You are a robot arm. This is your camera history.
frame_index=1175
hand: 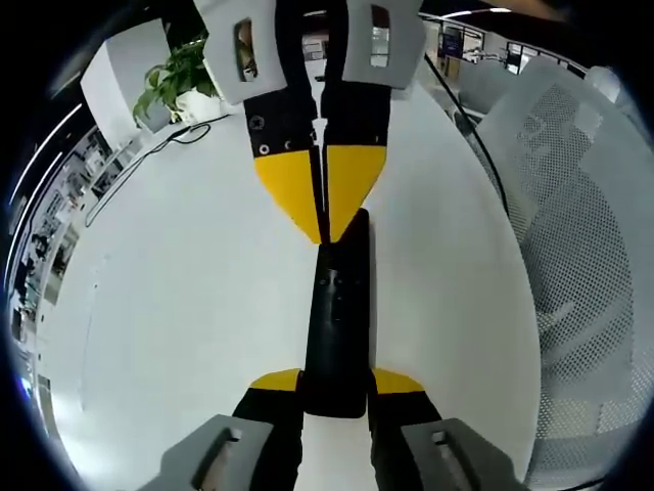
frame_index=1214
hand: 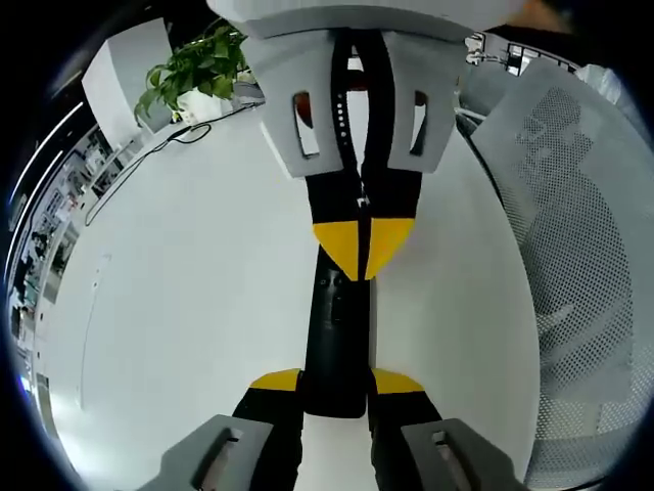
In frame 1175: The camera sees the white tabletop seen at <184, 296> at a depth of 0.168 meters.
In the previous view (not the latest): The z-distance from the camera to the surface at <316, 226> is 0.113 meters.
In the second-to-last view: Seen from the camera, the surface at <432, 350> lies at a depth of 0.129 meters.
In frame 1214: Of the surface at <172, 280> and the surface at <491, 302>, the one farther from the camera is the surface at <172, 280>.
